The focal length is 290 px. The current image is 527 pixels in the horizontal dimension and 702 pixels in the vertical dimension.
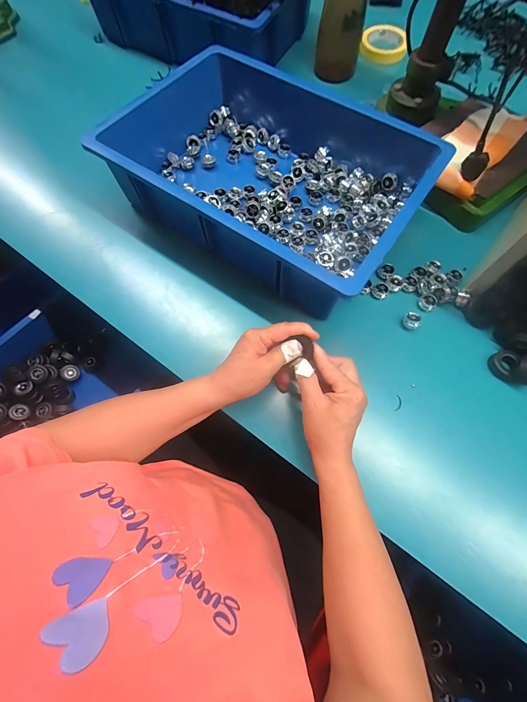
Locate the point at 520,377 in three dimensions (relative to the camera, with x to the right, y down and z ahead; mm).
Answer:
(352, 37, 402)

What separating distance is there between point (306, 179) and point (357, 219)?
5.01 inches

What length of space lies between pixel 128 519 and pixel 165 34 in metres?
0.996

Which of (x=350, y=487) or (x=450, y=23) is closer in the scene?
(x=350, y=487)

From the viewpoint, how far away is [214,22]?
58.8 centimetres

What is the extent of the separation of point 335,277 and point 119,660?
0.347m

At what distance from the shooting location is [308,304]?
1.391ft

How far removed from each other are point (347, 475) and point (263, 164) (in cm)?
52.2

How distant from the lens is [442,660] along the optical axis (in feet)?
1.588

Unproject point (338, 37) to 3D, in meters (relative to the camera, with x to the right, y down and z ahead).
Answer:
(0.173, -0.727, 0.681)

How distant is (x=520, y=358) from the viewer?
1.325 feet

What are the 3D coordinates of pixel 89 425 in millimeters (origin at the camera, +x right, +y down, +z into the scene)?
(-190, 81, 320)

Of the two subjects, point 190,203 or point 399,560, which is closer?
point 190,203

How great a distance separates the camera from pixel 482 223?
1.678 ft

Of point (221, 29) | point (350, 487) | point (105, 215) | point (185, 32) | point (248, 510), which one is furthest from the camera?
point (105, 215)

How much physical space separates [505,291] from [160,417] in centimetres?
50.7

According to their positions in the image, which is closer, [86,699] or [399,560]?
[86,699]

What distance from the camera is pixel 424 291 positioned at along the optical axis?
1.486 feet

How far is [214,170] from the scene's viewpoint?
0.555m

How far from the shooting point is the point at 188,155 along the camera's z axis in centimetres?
55.6

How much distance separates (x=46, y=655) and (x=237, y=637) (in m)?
0.111

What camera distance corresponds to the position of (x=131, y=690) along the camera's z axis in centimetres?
14.5

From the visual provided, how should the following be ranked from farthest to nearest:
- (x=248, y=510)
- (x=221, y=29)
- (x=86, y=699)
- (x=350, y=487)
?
(x=221, y=29) > (x=248, y=510) > (x=350, y=487) > (x=86, y=699)
